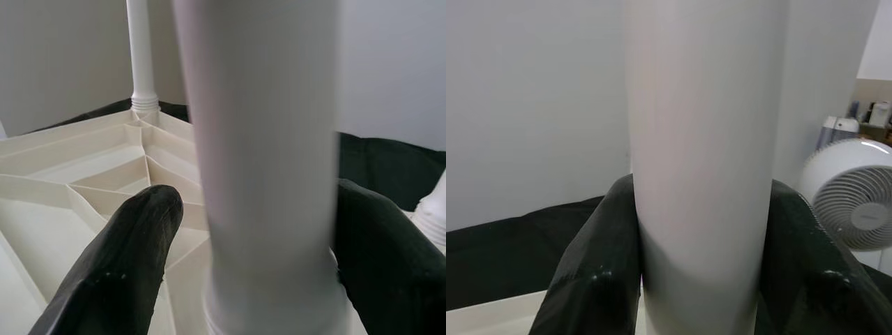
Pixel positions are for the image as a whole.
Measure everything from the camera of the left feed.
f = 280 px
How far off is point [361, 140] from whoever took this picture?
536 millimeters, roughly.

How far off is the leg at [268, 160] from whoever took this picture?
64 millimeters, roughly.

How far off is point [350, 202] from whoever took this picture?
71 millimeters, roughly.

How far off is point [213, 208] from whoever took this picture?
79 millimeters, roughly.

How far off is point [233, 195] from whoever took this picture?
71 millimeters, roughly.

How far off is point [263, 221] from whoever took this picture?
70 millimeters, roughly.

